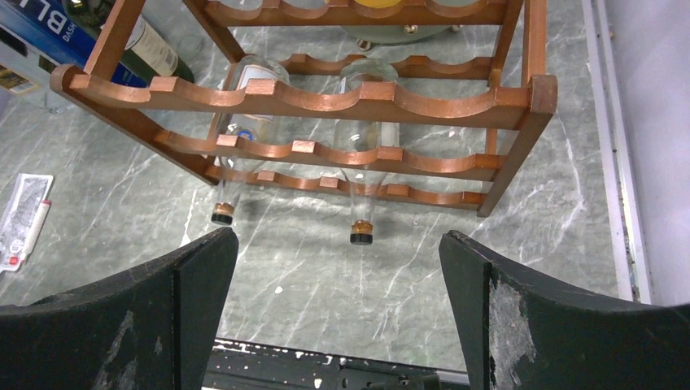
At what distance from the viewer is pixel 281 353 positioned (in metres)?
0.466

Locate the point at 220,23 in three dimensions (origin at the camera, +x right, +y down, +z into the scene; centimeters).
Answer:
(-19.2, -24.9, 51.6)

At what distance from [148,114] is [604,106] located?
0.749 m

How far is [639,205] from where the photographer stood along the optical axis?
455mm

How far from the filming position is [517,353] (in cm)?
8.1

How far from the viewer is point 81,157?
2.131 feet

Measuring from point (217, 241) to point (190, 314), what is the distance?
2.9 cm

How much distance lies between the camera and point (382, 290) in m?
0.467

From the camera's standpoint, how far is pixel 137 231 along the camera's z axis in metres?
0.573

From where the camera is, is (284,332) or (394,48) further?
(394,48)

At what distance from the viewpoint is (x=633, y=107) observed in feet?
1.591

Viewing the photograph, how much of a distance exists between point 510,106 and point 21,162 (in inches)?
34.06

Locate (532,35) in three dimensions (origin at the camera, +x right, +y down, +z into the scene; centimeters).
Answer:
(13.9, -12.1, 26.8)

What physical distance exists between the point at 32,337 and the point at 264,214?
1.600 feet

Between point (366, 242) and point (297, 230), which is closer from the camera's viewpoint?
point (366, 242)

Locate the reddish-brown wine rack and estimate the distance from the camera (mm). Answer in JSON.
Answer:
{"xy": [358, 93], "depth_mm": 268}

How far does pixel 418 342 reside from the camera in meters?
0.438

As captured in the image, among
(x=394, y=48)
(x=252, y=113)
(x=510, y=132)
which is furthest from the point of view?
(x=394, y=48)
